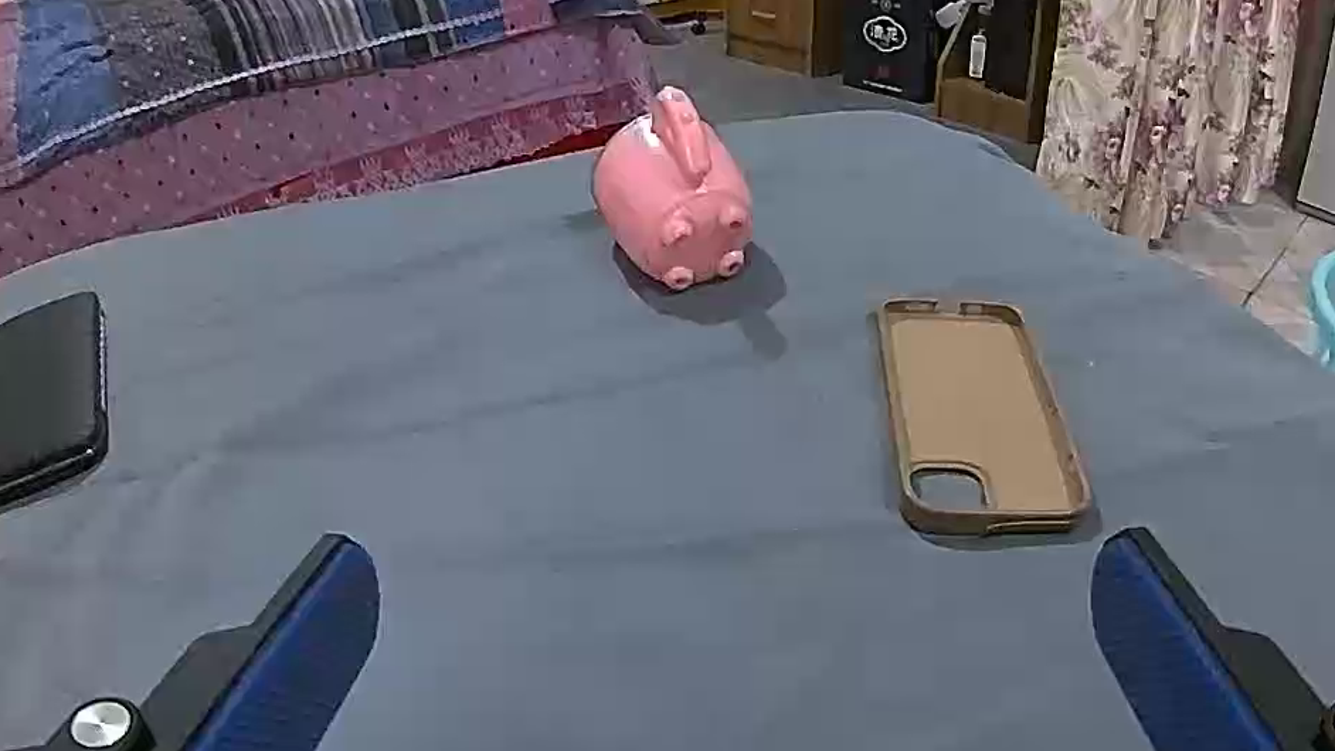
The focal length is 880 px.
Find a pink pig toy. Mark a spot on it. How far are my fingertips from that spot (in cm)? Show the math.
Where the fingertips would meet: at (728, 527), depth ≈ 13.1 cm
Pink pig toy: at (671, 186), depth ≈ 43.1 cm
Forward = object depth − fingertip depth = 43.1 − 13.1 = 30.0 cm
Right of the fingertips ≈ -2.9 cm
Down from the fingertips ≈ -9.0 cm
Distance = √(forward² + right² + down²) = √(30.0² + (-2.9)² + (-9.0)²) = 31.5 cm
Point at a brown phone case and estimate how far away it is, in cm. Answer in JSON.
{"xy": [970, 397], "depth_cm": 37.1}
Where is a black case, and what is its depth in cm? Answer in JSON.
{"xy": [40, 403], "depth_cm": 32.8}
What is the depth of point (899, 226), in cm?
51.5
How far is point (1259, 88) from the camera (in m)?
1.523
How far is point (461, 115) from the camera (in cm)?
127.7
